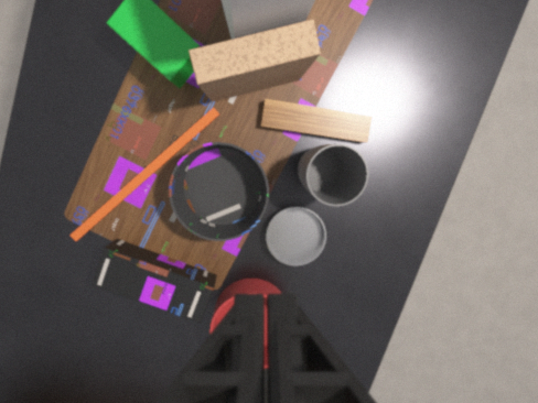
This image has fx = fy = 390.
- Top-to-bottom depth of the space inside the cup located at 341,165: 4 in
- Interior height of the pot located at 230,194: 2 in
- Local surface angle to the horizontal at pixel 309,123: 0 degrees
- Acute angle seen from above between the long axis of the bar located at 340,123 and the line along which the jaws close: 9 degrees
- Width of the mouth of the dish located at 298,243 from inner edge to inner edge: 3 in
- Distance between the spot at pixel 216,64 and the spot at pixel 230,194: 8 in
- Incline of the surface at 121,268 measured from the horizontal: 0 degrees
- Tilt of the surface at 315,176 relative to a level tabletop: 0 degrees
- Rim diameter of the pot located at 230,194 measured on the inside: 4 in
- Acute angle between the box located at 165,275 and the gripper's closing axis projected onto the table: 22 degrees
